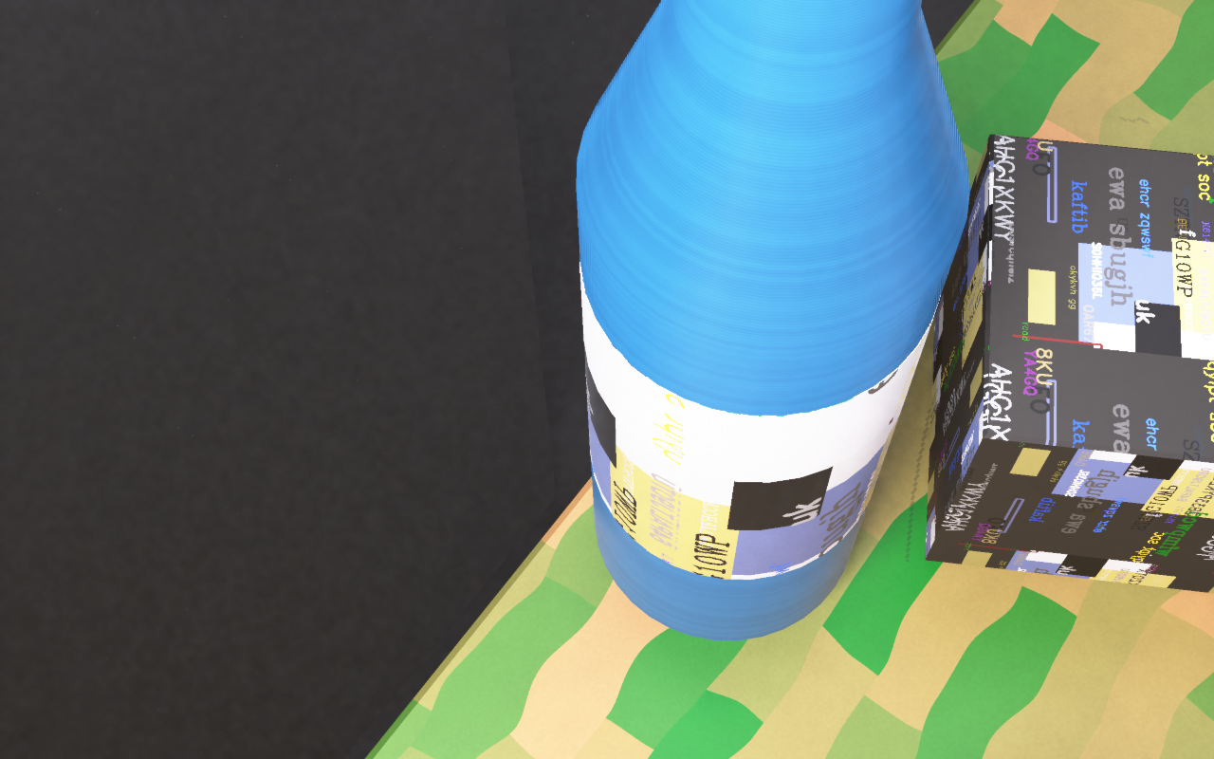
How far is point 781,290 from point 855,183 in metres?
0.019

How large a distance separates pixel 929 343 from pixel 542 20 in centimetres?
113.9

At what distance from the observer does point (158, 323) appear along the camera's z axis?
633 millimetres

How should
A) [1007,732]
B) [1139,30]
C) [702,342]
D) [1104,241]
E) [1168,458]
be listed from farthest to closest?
1. [1139,30]
2. [1007,732]
3. [1104,241]
4. [1168,458]
5. [702,342]

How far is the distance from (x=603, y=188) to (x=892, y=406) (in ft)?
0.230

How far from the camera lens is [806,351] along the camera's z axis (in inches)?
9.05

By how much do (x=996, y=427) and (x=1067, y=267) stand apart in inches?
1.56

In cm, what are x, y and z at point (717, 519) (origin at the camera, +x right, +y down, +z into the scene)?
(2.0, 2.6, 28.8)

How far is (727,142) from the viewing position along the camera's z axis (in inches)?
8.12

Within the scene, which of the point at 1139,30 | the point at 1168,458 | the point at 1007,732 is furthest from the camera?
the point at 1139,30

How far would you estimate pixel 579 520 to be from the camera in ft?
1.196

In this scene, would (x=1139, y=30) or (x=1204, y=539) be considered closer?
(x=1204, y=539)

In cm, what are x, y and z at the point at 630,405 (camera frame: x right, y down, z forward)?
(0.4, 0.4, 26.6)

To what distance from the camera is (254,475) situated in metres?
0.780

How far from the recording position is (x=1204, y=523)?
32.1 cm

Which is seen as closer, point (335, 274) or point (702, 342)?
point (702, 342)

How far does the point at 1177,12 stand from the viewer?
429mm

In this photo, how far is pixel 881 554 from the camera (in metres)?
0.360

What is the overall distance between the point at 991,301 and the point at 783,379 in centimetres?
9.1

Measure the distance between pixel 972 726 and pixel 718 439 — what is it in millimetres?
122

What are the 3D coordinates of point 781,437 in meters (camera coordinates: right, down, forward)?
(0.028, 0.009, 0.256)

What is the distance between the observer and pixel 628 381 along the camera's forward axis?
10.20 inches
